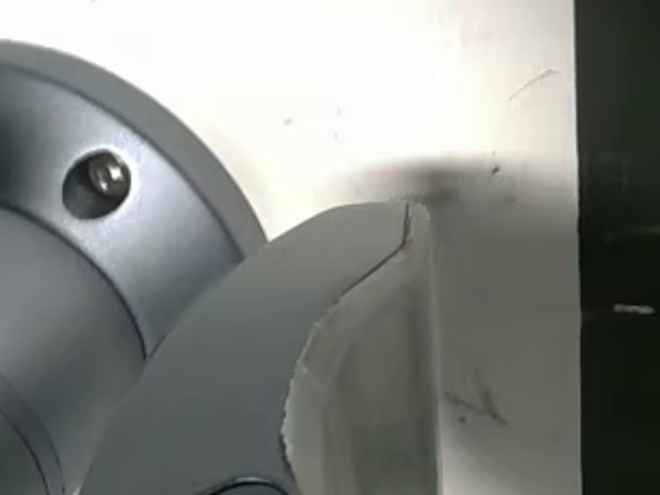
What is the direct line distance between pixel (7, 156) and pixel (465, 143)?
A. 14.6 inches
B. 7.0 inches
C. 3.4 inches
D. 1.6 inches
C.
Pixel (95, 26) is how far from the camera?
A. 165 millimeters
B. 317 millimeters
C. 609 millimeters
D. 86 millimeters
A.
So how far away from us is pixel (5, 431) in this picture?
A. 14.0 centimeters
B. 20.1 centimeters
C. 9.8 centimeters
A.
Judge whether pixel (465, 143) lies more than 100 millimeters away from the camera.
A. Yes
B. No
A.
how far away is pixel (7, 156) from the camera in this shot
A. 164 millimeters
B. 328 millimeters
A.
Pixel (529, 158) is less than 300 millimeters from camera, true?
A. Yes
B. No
A.
